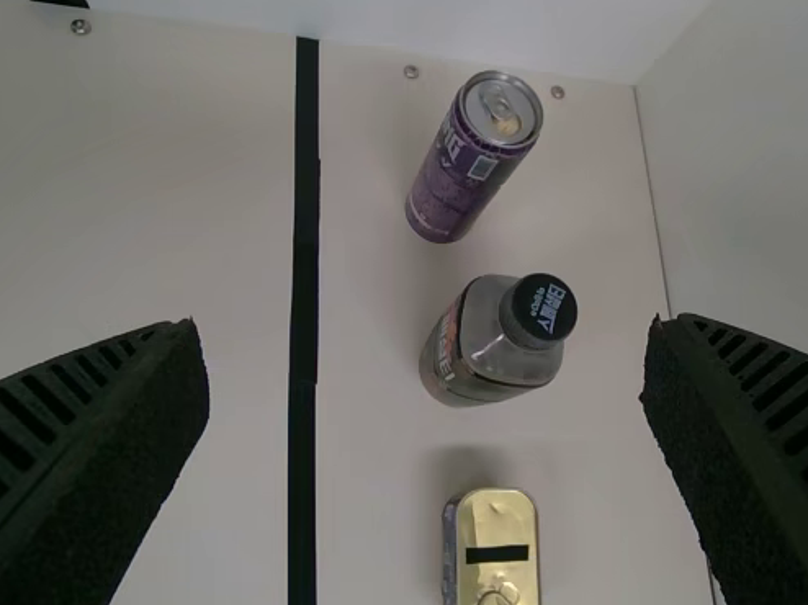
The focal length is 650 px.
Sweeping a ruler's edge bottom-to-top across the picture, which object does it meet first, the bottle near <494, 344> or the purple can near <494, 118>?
the bottle

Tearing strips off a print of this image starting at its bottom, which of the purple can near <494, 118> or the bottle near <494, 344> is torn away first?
the bottle

